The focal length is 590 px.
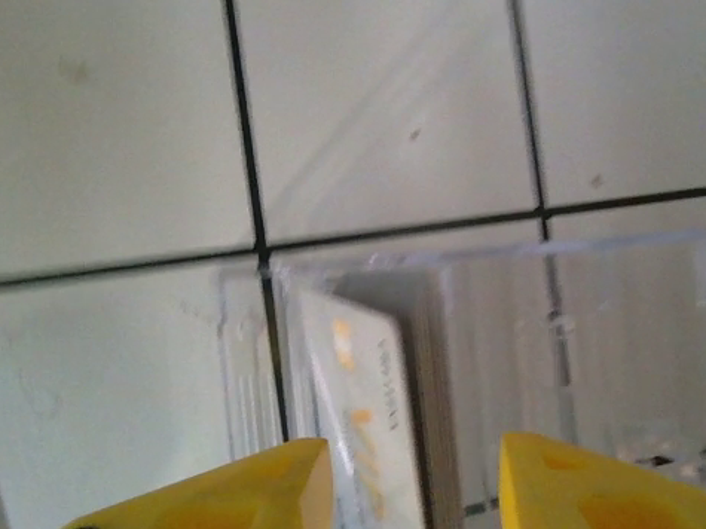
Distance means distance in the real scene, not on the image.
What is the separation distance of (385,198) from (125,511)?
0.468ft

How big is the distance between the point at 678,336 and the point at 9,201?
23.4 centimetres

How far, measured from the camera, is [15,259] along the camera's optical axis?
18.2 centimetres

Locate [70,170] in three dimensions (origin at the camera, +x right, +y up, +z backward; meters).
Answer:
(-0.085, 0.029, -0.184)

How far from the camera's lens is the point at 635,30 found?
213 millimetres

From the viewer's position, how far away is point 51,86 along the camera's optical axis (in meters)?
0.183

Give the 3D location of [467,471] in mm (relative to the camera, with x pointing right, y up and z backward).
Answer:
(40, -72, -202)

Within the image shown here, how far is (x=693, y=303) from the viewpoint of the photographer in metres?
0.217

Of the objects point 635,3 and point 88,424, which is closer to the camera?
point 88,424

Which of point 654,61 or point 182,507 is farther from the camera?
point 654,61

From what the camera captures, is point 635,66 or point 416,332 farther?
point 635,66

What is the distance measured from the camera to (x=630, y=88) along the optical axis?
21.2 cm

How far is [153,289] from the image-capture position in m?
0.188

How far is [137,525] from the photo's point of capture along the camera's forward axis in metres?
0.068

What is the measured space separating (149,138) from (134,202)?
20 mm

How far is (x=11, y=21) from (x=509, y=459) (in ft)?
0.617

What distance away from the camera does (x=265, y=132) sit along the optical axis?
7.58 inches
